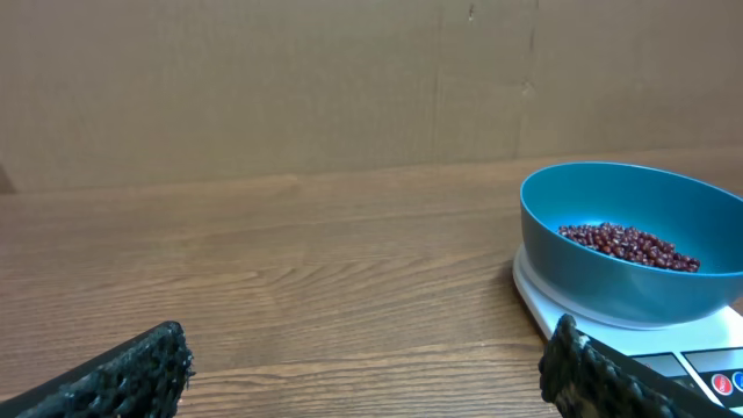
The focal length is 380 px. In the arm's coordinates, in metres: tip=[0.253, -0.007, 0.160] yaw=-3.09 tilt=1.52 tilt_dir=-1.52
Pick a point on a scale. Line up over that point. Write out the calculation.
Scale: pixel (690, 350)
Going straight down, the gripper lands: below the image
Error right in the image ≈ 0.228 m
Error up in the image ≈ 0.121 m
Image right, in the arm's axes = (cos(yaw), sin(yaw)) = (cos(-3.09), sin(-3.09)) = (-0.999, -0.052)
Image up, in the arm's axes = (-sin(yaw), cos(yaw)) = (0.052, -0.999)
Move = error right · image right + error up · image up = 0.228 · (-0.999, -0.052) + 0.121 · (0.052, -0.999) = (-0.221, -0.133) m
Target = tip + move = (0.253, -0.007) + (-0.221, -0.133) = (0.032, -0.140) m
Length of the move = √((-0.221)² + (-0.133)²) = 0.258 m
Lined up to begin with (within 0.02 m)? 0.258 ≥ 0.02, so no
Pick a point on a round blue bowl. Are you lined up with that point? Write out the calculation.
Round blue bowl: pixel (576, 193)
Going straight down, the gripper lands: below the image
Error right in the image ≈ 0.199 m
Error up in the image ≈ 0.265 m
Image right, in the arm's axes = (cos(yaw), sin(yaw)) = (cos(-3.09), sin(-3.09)) = (-0.999, -0.052)
Image up, in the arm's axes = (-sin(yaw), cos(yaw)) = (0.052, -0.999)
Move = error right · image right + error up · image up = 0.199 · (-0.999, -0.052) + 0.265 · (0.052, -0.999) = (-0.185, -0.275) m
Target = tip + move = (0.253, -0.007) + (-0.185, -0.275) = (0.068, -0.282) m
Length of the move = √((-0.185)² + (-0.275)²) = 0.331 m
Lined up (within 0.02 m)? 0.331 ≥ 0.02, so no
